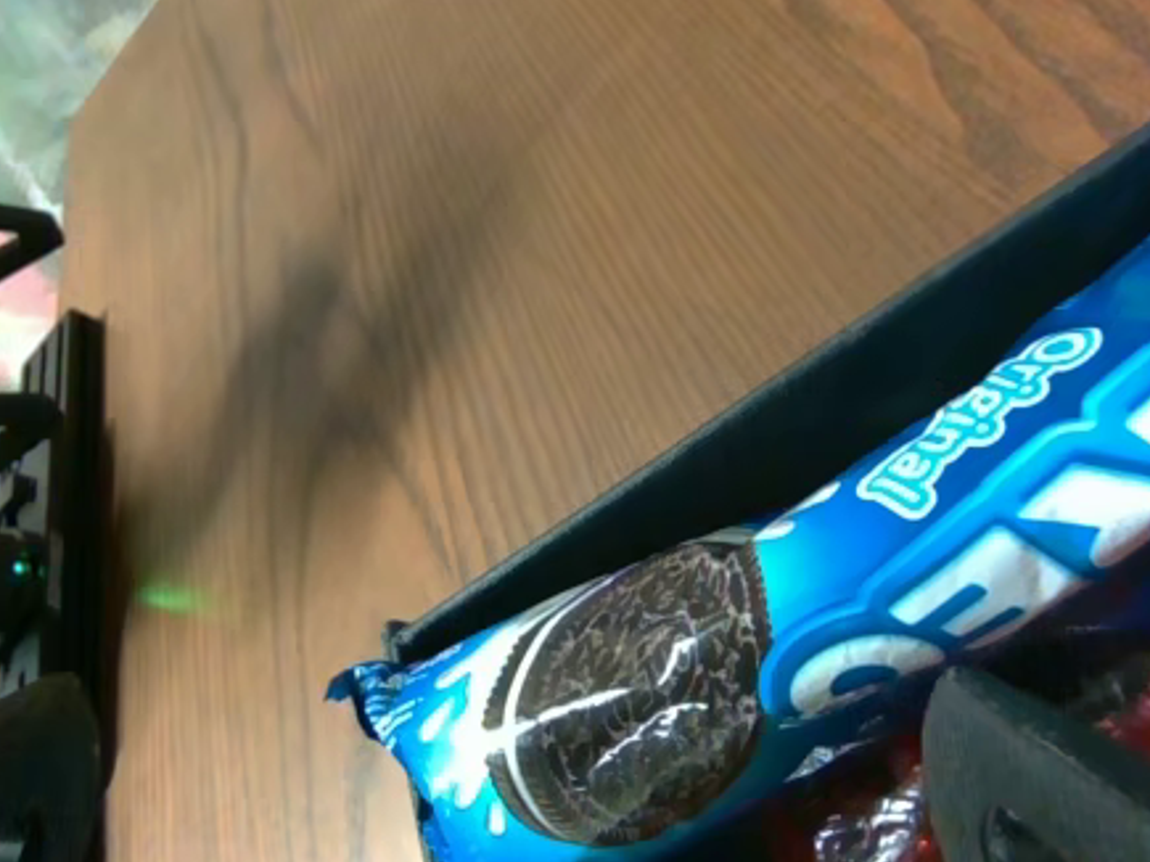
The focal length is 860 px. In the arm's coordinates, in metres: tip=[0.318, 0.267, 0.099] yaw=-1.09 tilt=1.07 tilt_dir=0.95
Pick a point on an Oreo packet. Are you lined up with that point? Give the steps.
Oreo packet: at (1127, 471)
Where the gripper would land if lowered straight down: (621, 759)
Gap right in the picture ≈ 0.062 m
Gap up in the picture ≈ 0.024 m
Picture right, in the arm's axes = (cos(yaw), sin(yaw)) = (cos(-1.09), sin(-1.09)) = (0.462, -0.887)
Picture up, in the arm's axes = (-sin(yaw), cos(yaw)) = (0.887, 0.462)
Move = gap right × picture right + gap up × picture up = 0.062 × (0.462, -0.887) + 0.024 × (0.887, 0.462) = (0.050, -0.044) m
Target = tip + move = (0.318, 0.267) + (0.050, -0.044) = (0.368, 0.223) m
Distance to move = √(0.050² + (-0.044)²) = 0.067 m
Lined up (within 0.02 m)? 0.067 ≥ 0.02, so no
